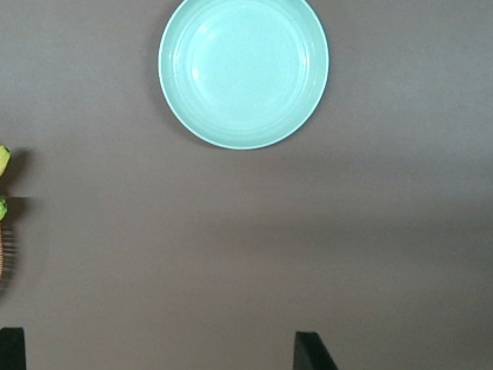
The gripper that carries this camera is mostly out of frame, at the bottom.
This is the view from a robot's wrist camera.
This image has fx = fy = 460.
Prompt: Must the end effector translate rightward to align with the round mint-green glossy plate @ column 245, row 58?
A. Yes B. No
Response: A.

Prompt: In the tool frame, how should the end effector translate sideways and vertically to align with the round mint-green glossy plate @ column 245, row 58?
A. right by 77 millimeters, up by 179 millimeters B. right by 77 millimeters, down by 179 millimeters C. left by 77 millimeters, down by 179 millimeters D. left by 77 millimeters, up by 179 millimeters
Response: A.

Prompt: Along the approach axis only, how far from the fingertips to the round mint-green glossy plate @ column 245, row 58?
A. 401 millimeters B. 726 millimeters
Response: A.

